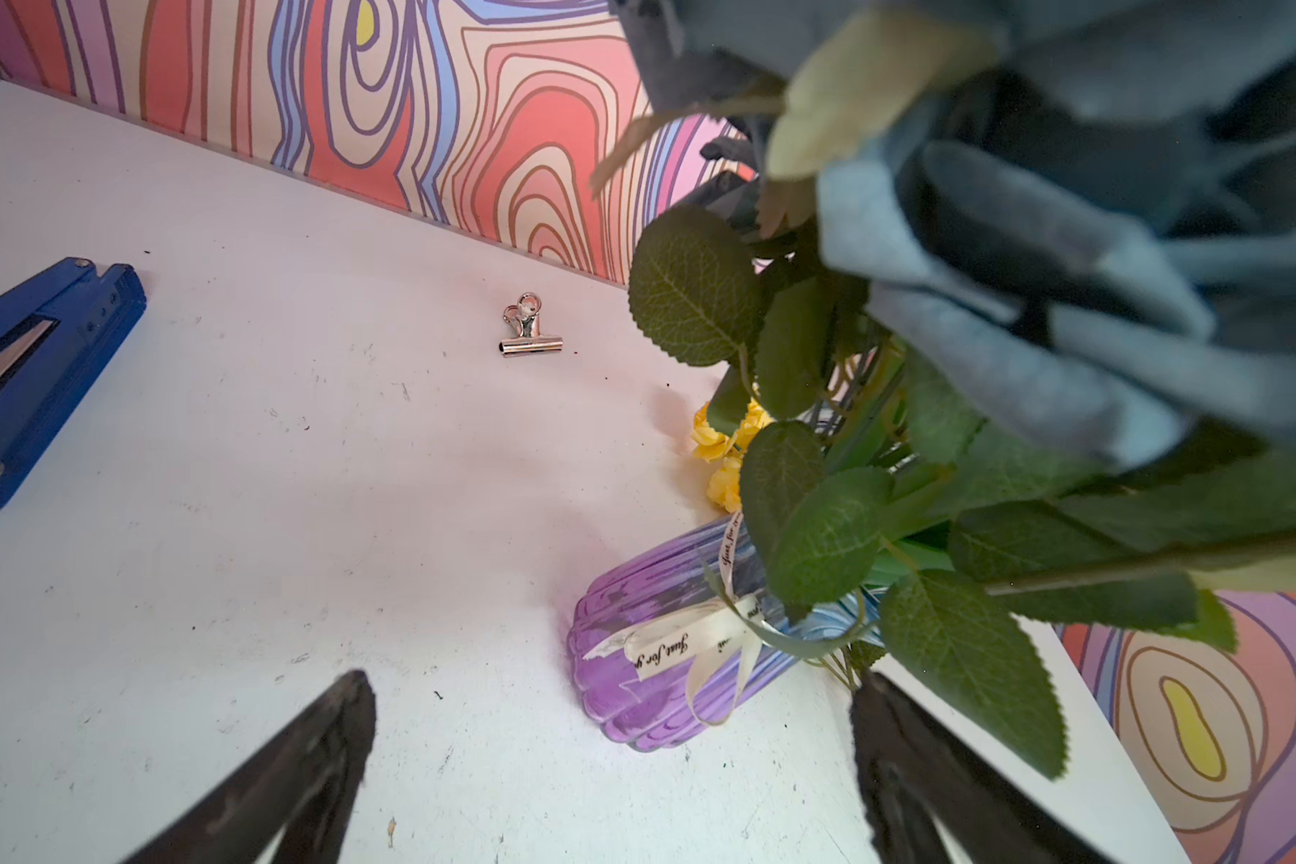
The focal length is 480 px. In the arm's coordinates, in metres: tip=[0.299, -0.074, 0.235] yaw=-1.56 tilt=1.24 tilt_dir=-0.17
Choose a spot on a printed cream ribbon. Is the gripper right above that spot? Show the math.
Printed cream ribbon: pixel (703, 631)
Where the gripper would land: (400, 810)
Offset right in the image ≈ 0.076 m
Offset up in the image ≈ 0.045 m
Image right, in the arm's axes = (cos(yaw), sin(yaw)) = (cos(-1.56), sin(-1.56)) = (0.011, -1.000)
Image up, in the arm's axes = (-sin(yaw), cos(yaw)) = (1.000, 0.011)
Move = offset right × image right + offset up × image up = 0.076 × (0.011, -1.000) + 0.045 × (1.000, 0.011) = (0.046, -0.076) m
New position = tip + move = (0.299, -0.074) + (0.046, -0.076) = (0.345, -0.150) m
Length of the move = √(0.046² + (-0.076)²) = 0.089 m
Lined up (within 0.02 m)? 0.089 ≥ 0.02, so no
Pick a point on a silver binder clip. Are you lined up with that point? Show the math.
Silver binder clip: pixel (520, 316)
Where the gripper would land: (400, 810)
Offset right in the image ≈ 0.010 m
Offset up in the image ≈ 0.357 m
Image right, in the arm's axes = (cos(yaw), sin(yaw)) = (cos(-1.56), sin(-1.56)) = (0.011, -1.000)
Image up, in the arm's axes = (-sin(yaw), cos(yaw)) = (1.000, 0.011)
Move = offset right × image right + offset up × image up = 0.010 × (0.011, -1.000) + 0.357 × (1.000, 0.011) = (0.357, -0.006) m
New position = tip + move = (0.299, -0.074) + (0.357, -0.006) = (0.656, -0.080) m
Length of the move = √(0.357² + (-0.006)²) = 0.357 m
Lined up (within 0.02 m)? 0.357 ≥ 0.02, so no
